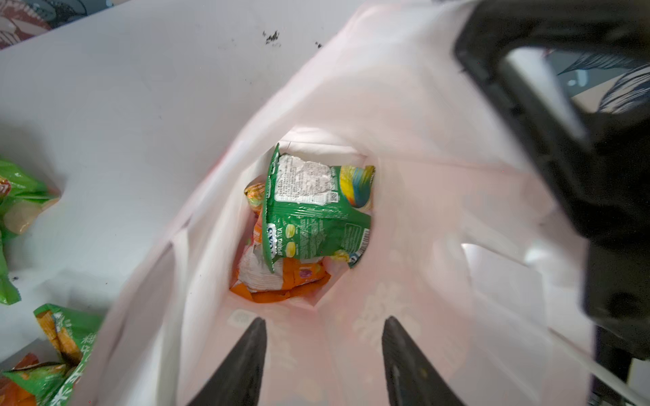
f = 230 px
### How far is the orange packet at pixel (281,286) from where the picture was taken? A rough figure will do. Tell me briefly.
Approximately 30 centimetres.

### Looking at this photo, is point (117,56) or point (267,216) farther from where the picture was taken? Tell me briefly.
I think point (117,56).

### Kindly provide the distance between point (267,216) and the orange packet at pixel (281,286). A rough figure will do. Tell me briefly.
Somewhere around 9 centimetres.

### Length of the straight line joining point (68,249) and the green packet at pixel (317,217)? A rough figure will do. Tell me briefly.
32 centimetres

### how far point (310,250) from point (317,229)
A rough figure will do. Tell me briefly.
approx 3 centimetres

